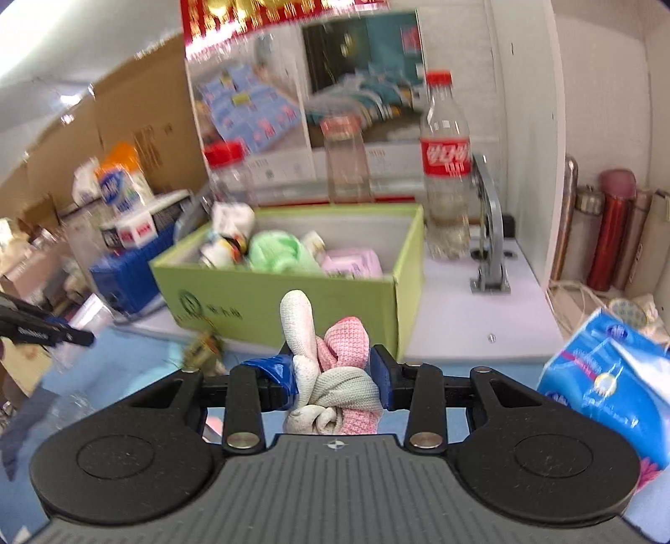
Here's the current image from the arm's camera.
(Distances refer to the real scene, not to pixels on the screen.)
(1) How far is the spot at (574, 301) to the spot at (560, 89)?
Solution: 33.9 cm.
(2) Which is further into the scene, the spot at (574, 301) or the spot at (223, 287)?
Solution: The spot at (574, 301).
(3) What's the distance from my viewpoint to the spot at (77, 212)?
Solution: 38.4 cm.
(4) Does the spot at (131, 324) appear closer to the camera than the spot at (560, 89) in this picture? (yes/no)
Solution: No.
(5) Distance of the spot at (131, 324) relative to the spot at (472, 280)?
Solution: 45.9 cm.
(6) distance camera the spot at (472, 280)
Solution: 34.2 cm.
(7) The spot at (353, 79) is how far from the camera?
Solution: 41.3 cm.
